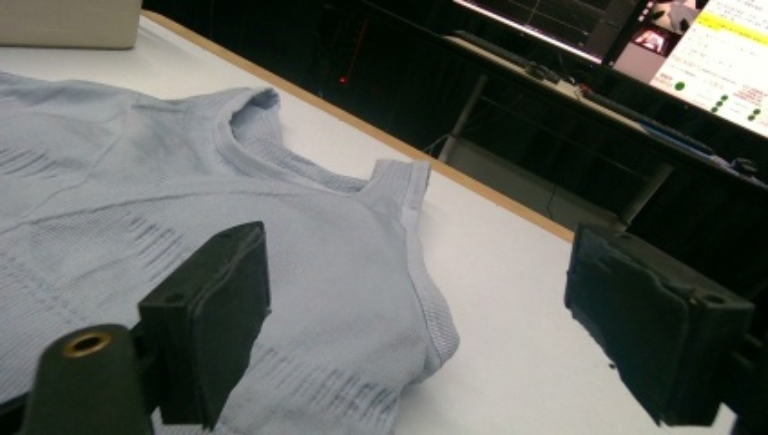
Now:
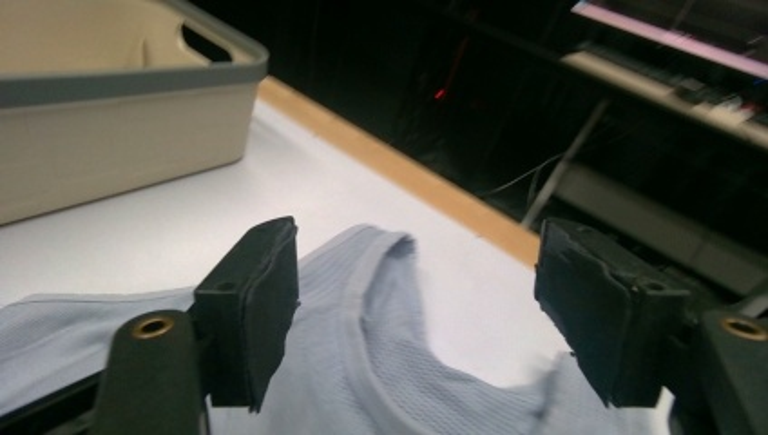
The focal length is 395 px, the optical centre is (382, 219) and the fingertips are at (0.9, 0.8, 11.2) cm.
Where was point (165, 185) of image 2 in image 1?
[58, 50]
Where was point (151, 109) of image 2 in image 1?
out of view
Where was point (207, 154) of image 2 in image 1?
[100, 33]
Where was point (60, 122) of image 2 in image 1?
out of view
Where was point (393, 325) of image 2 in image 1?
[256, 133]
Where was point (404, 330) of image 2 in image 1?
[265, 137]
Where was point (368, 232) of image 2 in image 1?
[242, 89]
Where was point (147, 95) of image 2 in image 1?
out of view
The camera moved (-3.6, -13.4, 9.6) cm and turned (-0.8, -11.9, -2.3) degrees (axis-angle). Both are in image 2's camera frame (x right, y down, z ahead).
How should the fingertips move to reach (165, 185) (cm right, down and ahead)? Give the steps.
Match in image 1: (58, 50)
Lens distortion: small
Without the rotation = (58, 50) rotated by (0.8, 11.9, 2.3) degrees = (181, 56)
Shift in y = 56 - 185 = -129 px
Pixels from centre = 56 - 219 = -163 px
Depth = (focal length * move down - pixels from centre * move ahead) / shift = (395 * (-13.4) - (-163) * 9.6) / (-129) = (-5293 - (-1564.8)) / (-129) = -3728.2 / (-129) = 28.9 cm
Right of the camera = (x - centre x) * depth / focal length = (165 - 382) * 28.9 / 395 = -15.9 cm
Down from the camera = (y - centre y) * depth / focal length = (185 - 219) * 28.9 / 395 = -2.5 cm
From the fingertips = (right, down, depth) - fingertips = (-15.9, -2.5, 28.9) - (0.9, 0.8, 11.2) = (-16.8, -3.3, 17.7) cm
Between the fingers? no
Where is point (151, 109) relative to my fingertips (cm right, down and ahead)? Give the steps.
Match in image 1: out of view, so can't triangulate
Depth: about 24.3 cm
Right of the camera: about -14.4 cm
Down from the camera: about -6.8 cm
From the fingertips = (right, down, depth) - fingertips = (-14.4, -6.8, 24.3) - (0.9, 0.8, 11.2) = (-15.3, -7.6, 13.1) cm
Between the fingers? no
